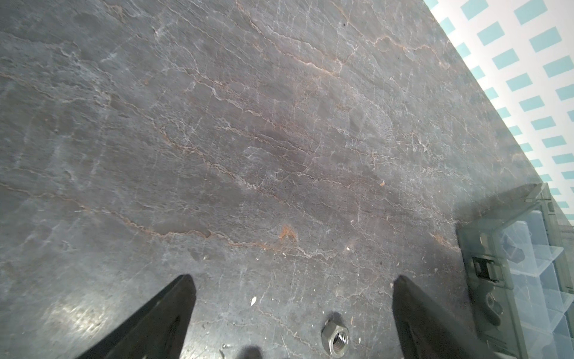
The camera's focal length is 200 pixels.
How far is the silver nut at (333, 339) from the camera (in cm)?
18.7
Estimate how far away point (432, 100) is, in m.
0.326
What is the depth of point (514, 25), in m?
0.354
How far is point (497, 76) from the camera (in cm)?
42.0
